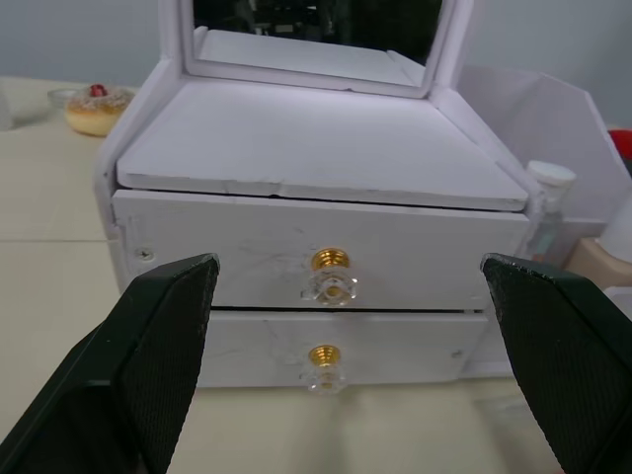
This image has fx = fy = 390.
- How far off is point (612, 360) from whoever took this picture?
- 5.9 cm.
- If I'm looking through this camera, how far away is the knob at (330, 274)?
- 14.4 cm.
- At what distance from the camera does point (313, 64) appear?
- 26.3 cm.
- What depth does the camera see point (486, 163) at?
- 17.3 cm.
- Pick the nearer of point (270, 292) and point (564, 365).
- Point (564, 365).
- distance camera point (392, 326)
- 17.4 cm.
